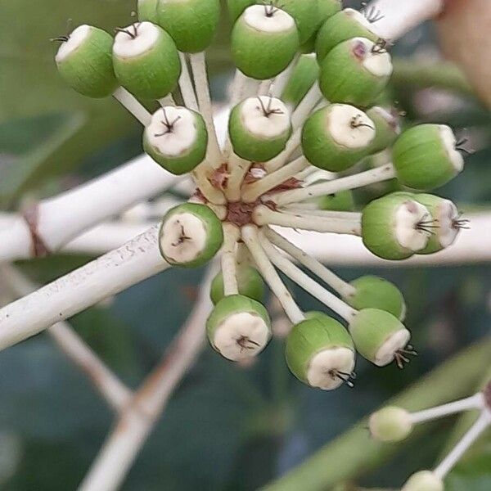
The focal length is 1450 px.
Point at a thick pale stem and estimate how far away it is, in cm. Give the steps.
Position in the image: (335, 185)
Opposite edges: (272, 200), (394, 170)
Apparent span = sqrt((394 - 272)^2 + (200 - 170)^2) = 126 px
Physical span ≈ 1.1 cm
Depth = focal length * physical span / apparent span = 1450 * 1.1 / 126 = 12.7 cm
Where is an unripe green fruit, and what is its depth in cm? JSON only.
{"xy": [146, 60], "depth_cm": 12.4}
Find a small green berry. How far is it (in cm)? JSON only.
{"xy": [87, 61], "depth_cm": 12.8}
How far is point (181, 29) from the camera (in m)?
0.127
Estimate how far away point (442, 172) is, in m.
0.128
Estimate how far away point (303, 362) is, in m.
0.126
